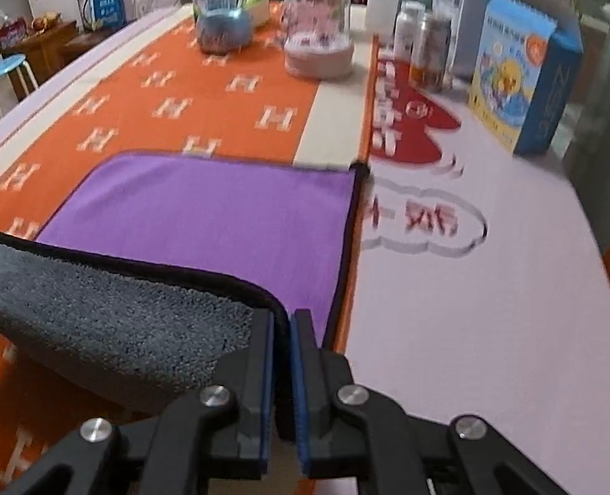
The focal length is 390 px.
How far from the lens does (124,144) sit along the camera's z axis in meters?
0.416

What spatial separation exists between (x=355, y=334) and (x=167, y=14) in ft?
3.170

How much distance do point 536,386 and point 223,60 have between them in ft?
2.041

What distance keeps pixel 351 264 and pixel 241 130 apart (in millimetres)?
225

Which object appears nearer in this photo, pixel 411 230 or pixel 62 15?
pixel 411 230

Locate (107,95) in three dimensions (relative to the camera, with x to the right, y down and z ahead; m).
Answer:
(-0.311, -0.237, 0.510)

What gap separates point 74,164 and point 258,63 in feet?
1.096

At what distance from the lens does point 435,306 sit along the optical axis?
0.279 metres

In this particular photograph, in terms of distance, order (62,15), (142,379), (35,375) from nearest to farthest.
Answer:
(142,379), (35,375), (62,15)

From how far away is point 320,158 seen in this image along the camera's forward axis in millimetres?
394

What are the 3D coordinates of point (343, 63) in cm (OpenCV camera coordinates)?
(5.9, -26.8, 51.3)

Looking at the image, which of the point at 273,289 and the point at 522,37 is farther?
the point at 522,37

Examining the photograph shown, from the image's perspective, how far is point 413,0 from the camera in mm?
640

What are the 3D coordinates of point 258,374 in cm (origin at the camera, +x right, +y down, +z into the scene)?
(-1.1, 3.0, 8.6)

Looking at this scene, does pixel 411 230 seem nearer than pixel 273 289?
No

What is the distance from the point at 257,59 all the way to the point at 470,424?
62.7 centimetres

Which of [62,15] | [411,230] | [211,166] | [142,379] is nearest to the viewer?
[142,379]

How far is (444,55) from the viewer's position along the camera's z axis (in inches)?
18.54

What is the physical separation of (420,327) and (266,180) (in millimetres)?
194

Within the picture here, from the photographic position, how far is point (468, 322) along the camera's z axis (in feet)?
0.883

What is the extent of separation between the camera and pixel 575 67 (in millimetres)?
319

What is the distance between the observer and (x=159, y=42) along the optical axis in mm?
667

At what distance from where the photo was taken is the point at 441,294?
28.6cm
